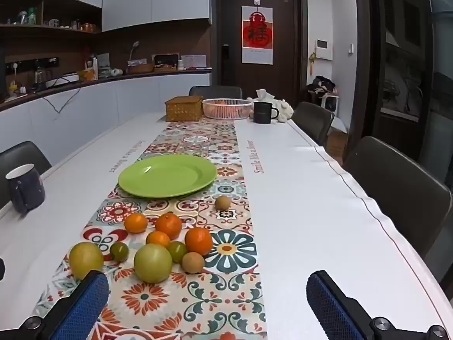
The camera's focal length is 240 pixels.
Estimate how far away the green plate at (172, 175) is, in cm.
53.1
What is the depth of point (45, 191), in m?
0.514
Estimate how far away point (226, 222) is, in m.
0.399
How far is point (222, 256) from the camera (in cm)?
33.0
